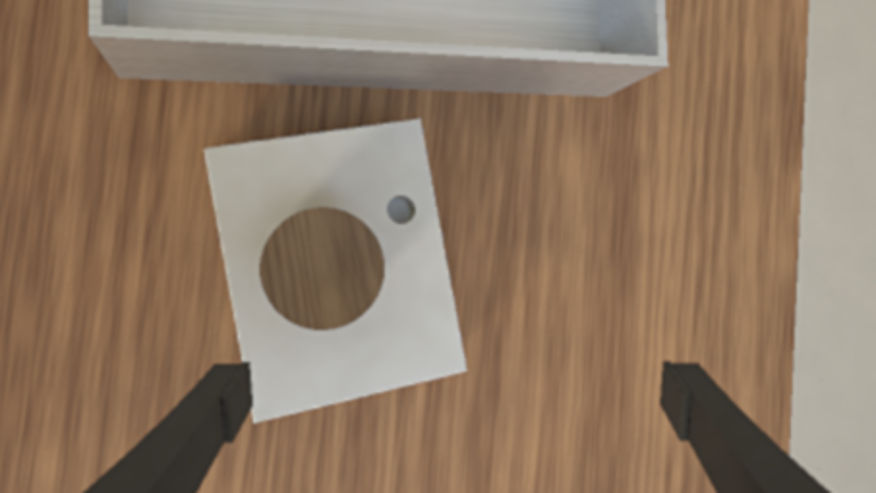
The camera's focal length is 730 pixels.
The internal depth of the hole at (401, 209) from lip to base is 10 mm.
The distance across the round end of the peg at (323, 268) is 33 mm.
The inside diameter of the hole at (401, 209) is 10 mm.
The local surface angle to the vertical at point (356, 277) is 90 deg.
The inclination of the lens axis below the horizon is 76 deg.
